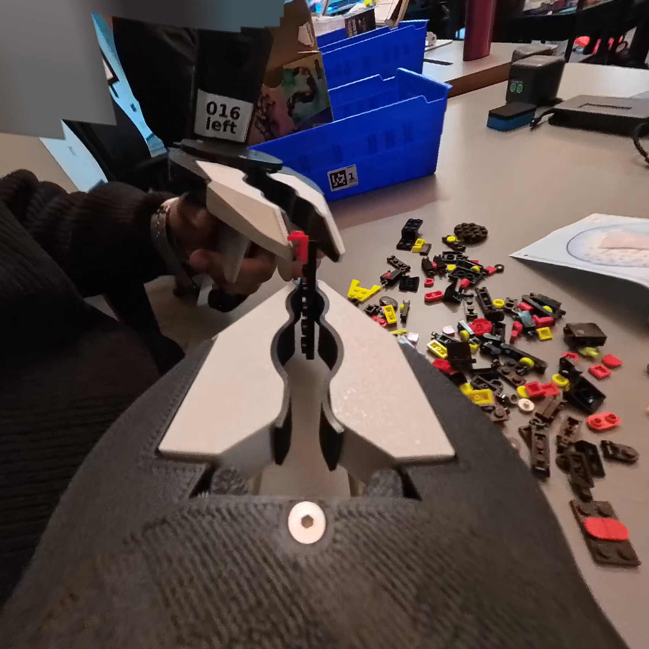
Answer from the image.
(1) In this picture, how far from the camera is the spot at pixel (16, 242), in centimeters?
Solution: 19.5 centimeters.
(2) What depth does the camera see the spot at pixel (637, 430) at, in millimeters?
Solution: 181 millimeters.
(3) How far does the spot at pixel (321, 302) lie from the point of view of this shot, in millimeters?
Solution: 120 millimeters.
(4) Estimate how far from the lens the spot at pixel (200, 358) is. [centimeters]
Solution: 8.7 centimeters.
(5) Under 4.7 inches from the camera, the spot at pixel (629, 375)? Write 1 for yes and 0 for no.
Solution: 0
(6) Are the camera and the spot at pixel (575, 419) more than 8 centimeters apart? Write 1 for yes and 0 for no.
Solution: 1
